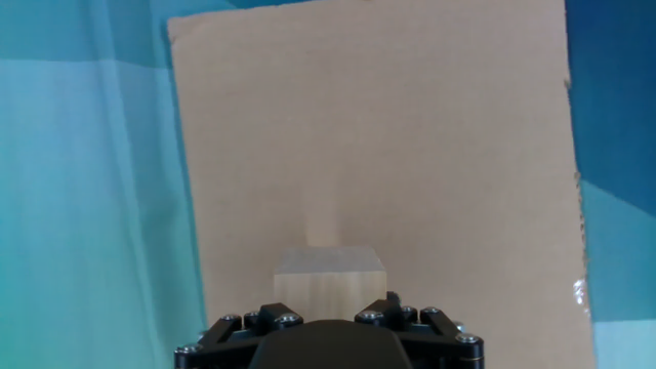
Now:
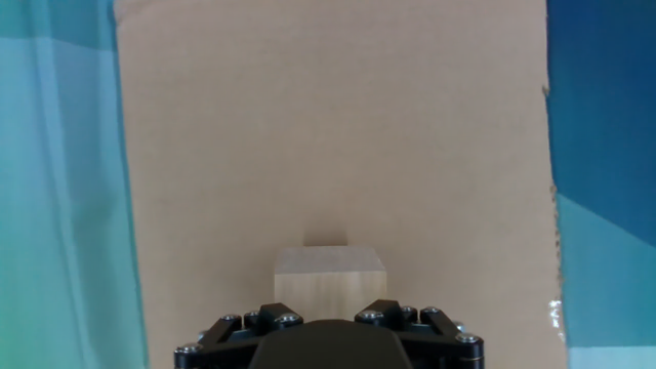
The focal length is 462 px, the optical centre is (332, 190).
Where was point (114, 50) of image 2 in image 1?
[169, 68]
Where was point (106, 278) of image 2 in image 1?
[172, 272]
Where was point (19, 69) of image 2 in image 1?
[86, 88]
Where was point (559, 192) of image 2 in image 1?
[582, 178]
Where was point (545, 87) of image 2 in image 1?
[567, 80]
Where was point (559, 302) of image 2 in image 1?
[583, 282]
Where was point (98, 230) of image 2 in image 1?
[164, 229]
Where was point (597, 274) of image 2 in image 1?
[619, 253]
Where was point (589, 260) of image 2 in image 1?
[612, 241]
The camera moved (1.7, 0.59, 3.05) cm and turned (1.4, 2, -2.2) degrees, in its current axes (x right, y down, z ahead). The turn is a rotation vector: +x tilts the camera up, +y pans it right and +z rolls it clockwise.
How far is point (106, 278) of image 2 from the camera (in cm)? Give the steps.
In image 1: (172, 272)
Lens distortion: small
Without the rotation = (172, 272) rotated by (-1.4, -2, 2.2) degrees = (150, 278)
Parallax in x = 150 - 106 = 44 px
Pixels from centre = 150 - 332 = -182 px
Depth = (focal length × move right - pixels from centre × move ahead) / parallax = (462 × 1.7 - (-182) × 3.05) / 44 = (785.4 - (-555.1)) / 44 = 1340.5 / 44 = 30.5 cm
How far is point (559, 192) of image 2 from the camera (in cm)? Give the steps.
In image 1: (582, 178)
Lens distortion: small
Without the rotation = (582, 178) rotated by (-1.4, -2, 2.2) degrees = (562, 199)
Parallax in y = 199 - 192 = 7 px, too small to triangulate
Depth by eye ≈ 32.2 cm
